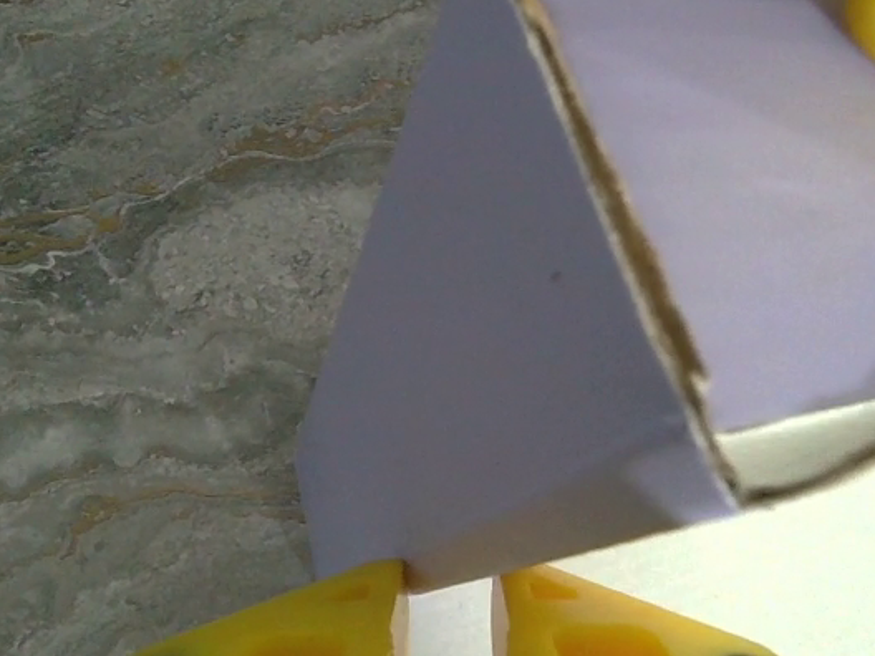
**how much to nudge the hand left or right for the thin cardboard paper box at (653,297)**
right: 13mm

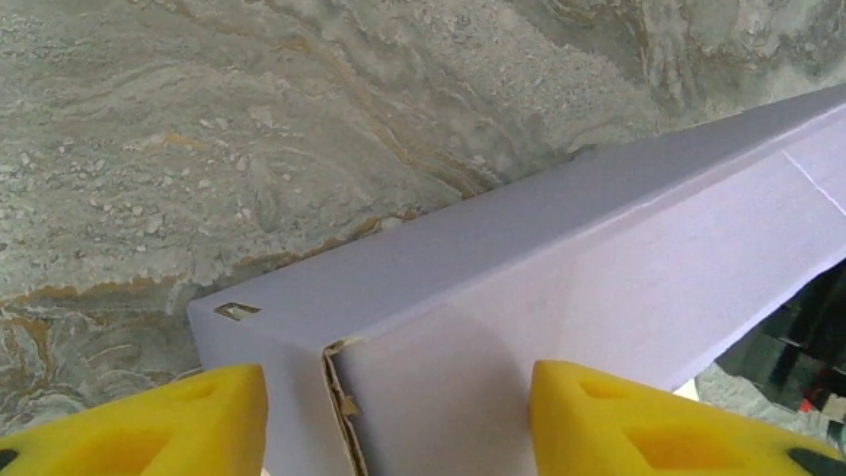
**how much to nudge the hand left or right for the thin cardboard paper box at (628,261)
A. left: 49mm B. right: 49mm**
B

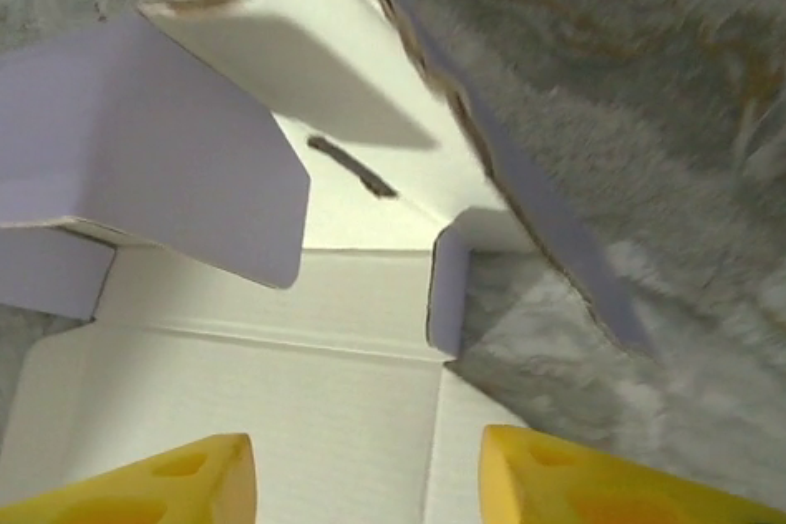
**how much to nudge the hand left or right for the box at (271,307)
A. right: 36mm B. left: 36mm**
B

